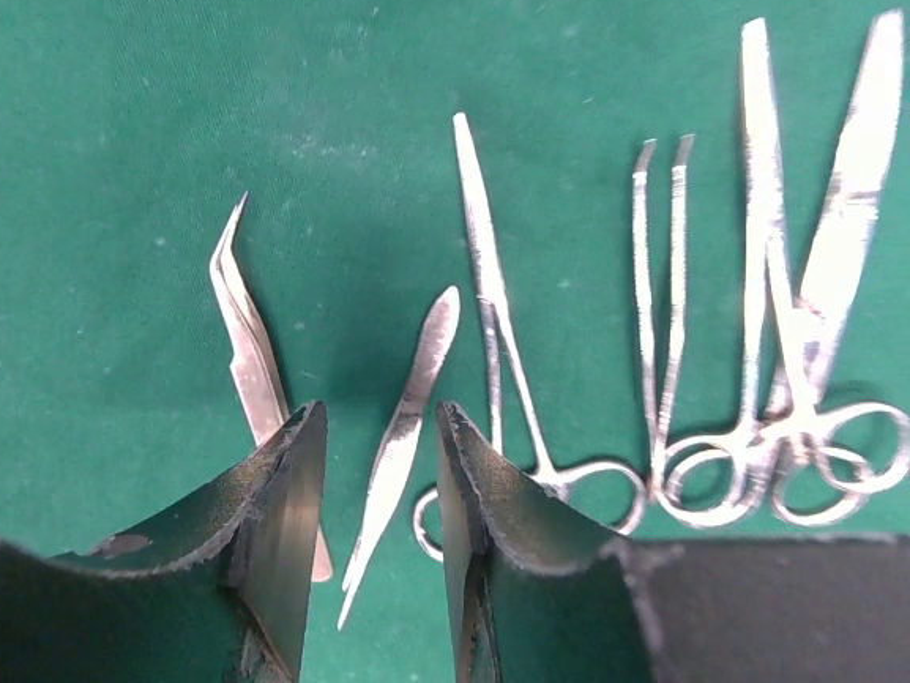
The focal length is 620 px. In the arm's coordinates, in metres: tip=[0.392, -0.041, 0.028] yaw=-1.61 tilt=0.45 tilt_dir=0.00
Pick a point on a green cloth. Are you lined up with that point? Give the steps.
Green cloth: pixel (106, 82)
Spot straight below the gripper: (383, 388)
Offset right in the image ≈ -0.058 m
Offset up in the image ≈ 0.074 m
Image right, in the arm's axes = (cos(yaw), sin(yaw)) = (cos(-1.61), sin(-1.61)) = (-0.039, -0.999)
Image up, in the arm's axes = (-sin(yaw), cos(yaw)) = (0.999, -0.039)
Move = offset right · image right + offset up · image up = -0.058 · (-0.039, -0.999) + 0.074 · (0.999, -0.039) = (0.076, 0.055) m
New position = tip + move = (0.392, -0.041) + (0.076, 0.055) = (0.468, 0.014) m
Length of the move = √(0.076² + 0.055²) = 0.094 m
Lined up (within 0.02 m)? 0.094 ≥ 0.02, so no
